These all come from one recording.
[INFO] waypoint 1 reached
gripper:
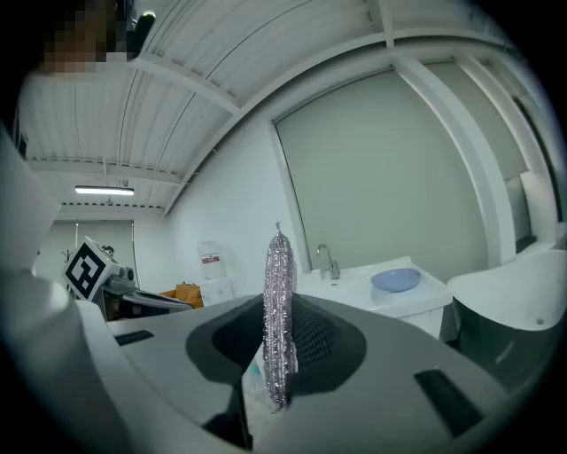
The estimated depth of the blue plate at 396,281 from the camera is 20.2 inches.
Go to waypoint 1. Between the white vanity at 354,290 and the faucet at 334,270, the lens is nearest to the white vanity.
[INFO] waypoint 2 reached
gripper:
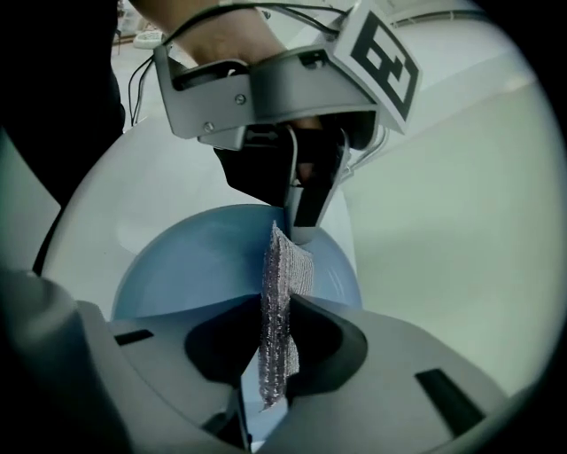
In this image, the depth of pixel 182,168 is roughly 9.4 inches.
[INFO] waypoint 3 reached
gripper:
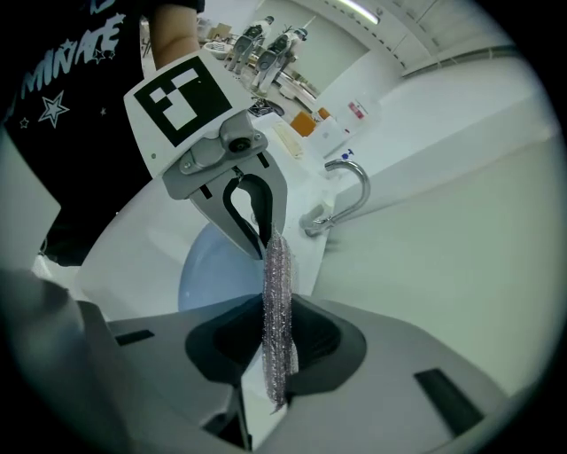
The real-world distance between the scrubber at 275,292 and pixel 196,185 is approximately 4.5 inches.
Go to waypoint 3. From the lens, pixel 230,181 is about 4.8 inches away.
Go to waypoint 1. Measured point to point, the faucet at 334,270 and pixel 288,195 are 28.4 inches apart.
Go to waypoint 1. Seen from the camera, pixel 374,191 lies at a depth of 34.8 inches.
